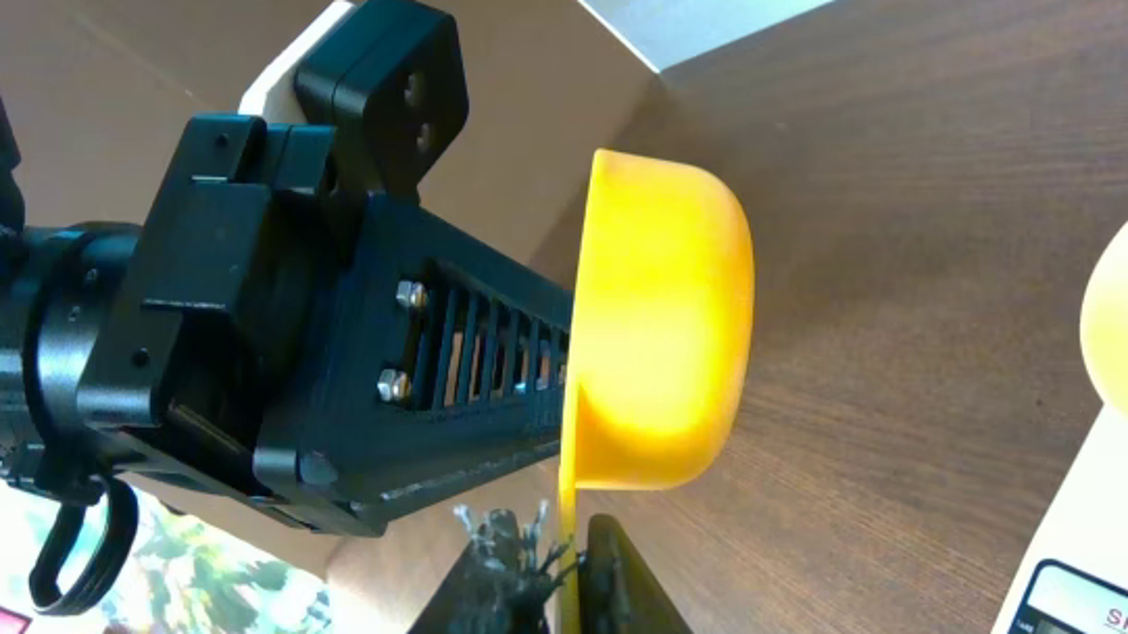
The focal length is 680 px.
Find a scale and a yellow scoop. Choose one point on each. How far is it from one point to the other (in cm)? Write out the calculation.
Scale: at (1116, 607), depth ≈ 20.3 cm
Yellow scoop: at (661, 305), depth ≈ 10.5 cm
Difference in the image plane ≈ 17.9 cm
Depth difference = 20.3 - 10.5 = 9.8 cm
Distance = √(difference in the image plane² + depth difference²) = √(17.9² + 9.8²) = 20.4 cm
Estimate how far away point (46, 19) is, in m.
0.719
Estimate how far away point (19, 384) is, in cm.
13.3
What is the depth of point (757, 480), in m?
0.374
